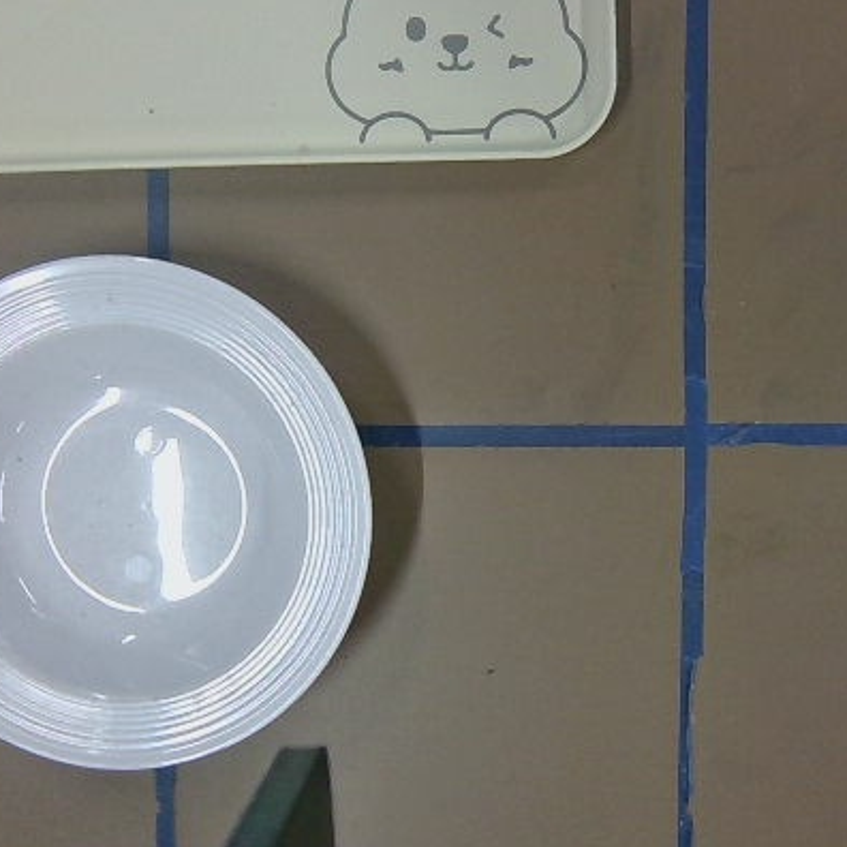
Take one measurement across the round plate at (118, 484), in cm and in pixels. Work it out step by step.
Real size ≈ 22.3 cm
Edge pixels: (117, 257), (117, 766)
Size in the image = 766 − 257 = 509 px
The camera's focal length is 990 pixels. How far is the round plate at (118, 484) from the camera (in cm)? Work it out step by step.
Distance from the camera = focal length × real size / size in the image = 990 × 22.3 / 509 = 43.4 cm
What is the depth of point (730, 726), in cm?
45.6
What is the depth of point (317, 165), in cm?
44.3
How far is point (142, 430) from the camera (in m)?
0.446
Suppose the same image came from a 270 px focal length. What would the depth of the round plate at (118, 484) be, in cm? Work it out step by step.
Distance from the camera = focal length × real size / size in the image = 270 × 22.3 / 509 = 11.8 cm
